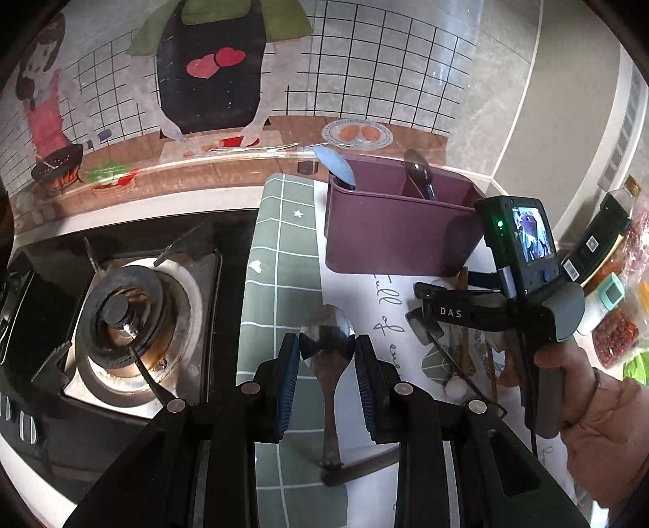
**Could you check which is nearer to the camera, the steel spoon located at [327, 337] or the purple plastic caddy located at [390, 232]?**
The steel spoon is nearer.

**Depth of pixel [312, 95] from the viewer?**
The depth is 293 millimetres.

**How much distance separates the camera from pixel [367, 117]?**
About 329 millimetres.

**Depth to pixel [201, 215], please.**
It's about 322 millimetres away.

**Pixel [534, 268] or pixel [360, 112]: which one is farther away from the camera?**
Pixel [360, 112] sits farther back.

**What's the camera depth reading for pixel [325, 73]?**
Looks like 268 millimetres.

**What's the depth to pixel [323, 126]?**
The camera is 335 millimetres from pixel [323, 126].

